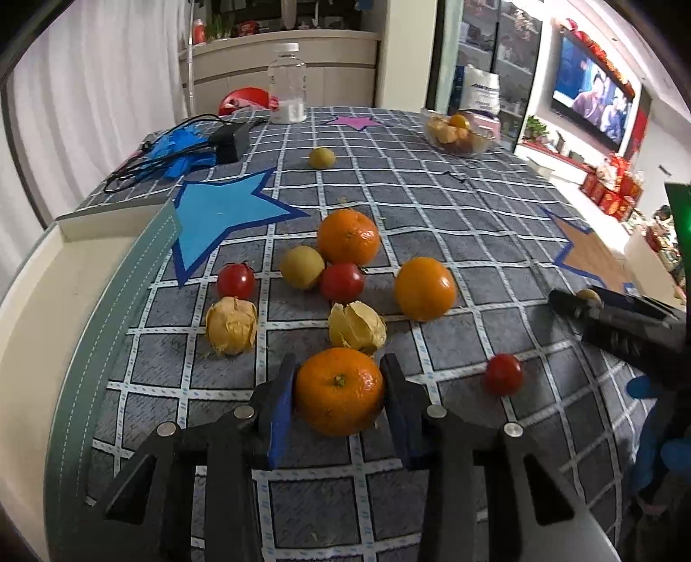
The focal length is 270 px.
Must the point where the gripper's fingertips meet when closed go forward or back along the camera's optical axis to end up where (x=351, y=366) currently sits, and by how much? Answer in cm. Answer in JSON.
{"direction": "back", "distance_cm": 3.2}

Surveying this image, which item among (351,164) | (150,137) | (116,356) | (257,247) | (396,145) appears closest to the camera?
(116,356)

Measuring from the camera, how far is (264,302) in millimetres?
151

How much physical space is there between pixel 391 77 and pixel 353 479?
159.7 centimetres

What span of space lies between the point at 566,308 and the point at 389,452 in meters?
0.167

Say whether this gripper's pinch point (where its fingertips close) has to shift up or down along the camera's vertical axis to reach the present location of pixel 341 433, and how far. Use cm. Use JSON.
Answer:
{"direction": "down", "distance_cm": 1.9}

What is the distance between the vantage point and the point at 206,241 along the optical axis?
0.188 meters

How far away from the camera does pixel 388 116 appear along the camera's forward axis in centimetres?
45.9

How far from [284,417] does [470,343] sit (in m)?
0.110

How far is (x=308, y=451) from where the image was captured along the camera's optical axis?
10.2 centimetres

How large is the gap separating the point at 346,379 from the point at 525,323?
0.135 meters

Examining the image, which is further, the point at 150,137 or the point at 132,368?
the point at 150,137

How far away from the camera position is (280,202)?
0.706 feet

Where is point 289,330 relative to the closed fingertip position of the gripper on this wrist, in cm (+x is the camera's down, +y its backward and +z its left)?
(-1.6, -1.0, 2.6)

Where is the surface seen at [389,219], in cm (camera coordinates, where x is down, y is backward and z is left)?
(-6.1, -20.7, -4.2)

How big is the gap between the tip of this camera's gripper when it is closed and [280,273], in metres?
0.071

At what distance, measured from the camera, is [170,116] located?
1.005 m

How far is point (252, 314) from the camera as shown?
4.98 inches

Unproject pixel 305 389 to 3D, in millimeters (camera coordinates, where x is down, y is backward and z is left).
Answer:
(36, -95, 12)

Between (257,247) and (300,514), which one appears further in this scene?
(257,247)

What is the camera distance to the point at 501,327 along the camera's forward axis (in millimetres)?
145

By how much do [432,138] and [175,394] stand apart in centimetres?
43.3

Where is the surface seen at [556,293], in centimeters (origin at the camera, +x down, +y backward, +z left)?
(-0.1, -15.4, -16.9)

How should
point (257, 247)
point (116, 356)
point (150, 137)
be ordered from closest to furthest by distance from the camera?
point (116, 356)
point (257, 247)
point (150, 137)

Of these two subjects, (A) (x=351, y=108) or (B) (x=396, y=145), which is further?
(A) (x=351, y=108)

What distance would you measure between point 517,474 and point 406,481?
62 mm

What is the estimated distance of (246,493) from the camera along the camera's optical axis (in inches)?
1.84
